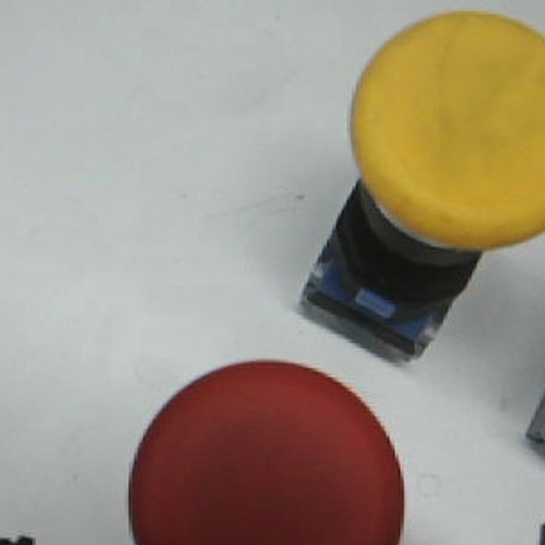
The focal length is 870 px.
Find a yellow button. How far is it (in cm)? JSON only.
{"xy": [472, 111], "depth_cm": 13.3}
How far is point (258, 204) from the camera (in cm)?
20.7
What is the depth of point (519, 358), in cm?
20.6
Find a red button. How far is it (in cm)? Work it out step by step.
Pixel: (267, 483)
Opposite edges: (136, 457), (397, 544)
Size in pixels = sqrt((397 - 136)**2 + (544 - 457)**2) = 275 px
Physical size ~ 3.8 cm
Depth = focal length * physical size / size in pixels = 870 * 3.8 / 275 = 12.0 cm
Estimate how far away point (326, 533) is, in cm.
11.8
